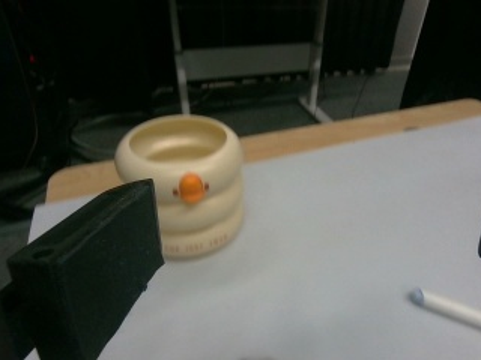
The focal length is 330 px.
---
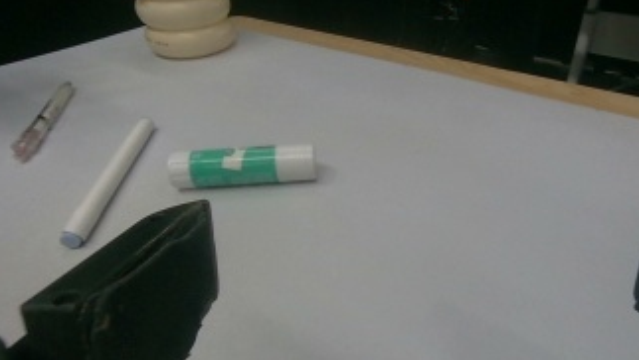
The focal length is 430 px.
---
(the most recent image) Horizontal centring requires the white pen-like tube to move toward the right.
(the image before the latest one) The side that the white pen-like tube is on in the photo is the right.
